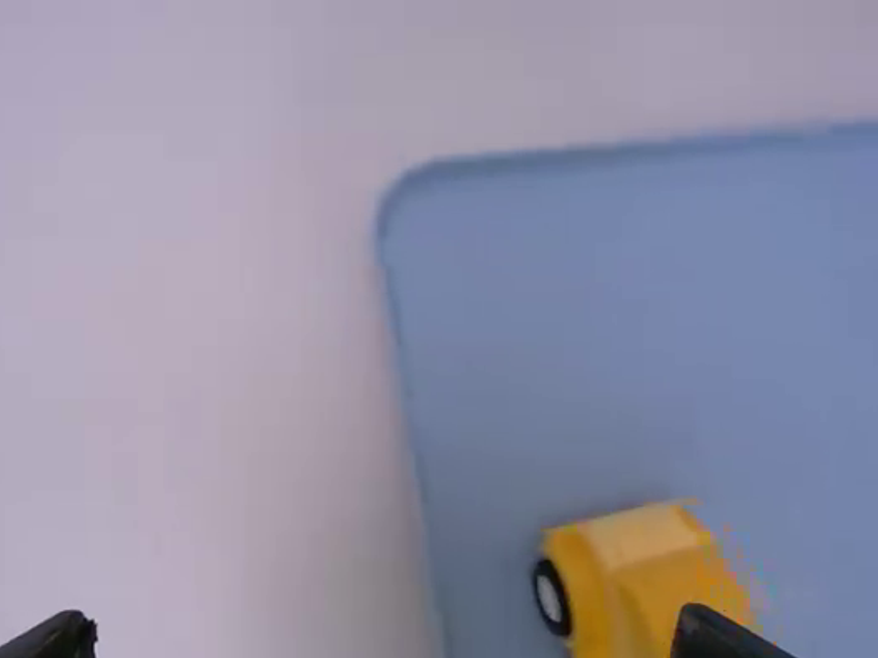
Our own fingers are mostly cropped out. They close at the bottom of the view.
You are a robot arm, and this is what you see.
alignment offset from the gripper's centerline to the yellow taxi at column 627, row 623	right: 7.8 cm and down: 8.0 cm
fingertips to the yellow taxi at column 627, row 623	14.1 cm
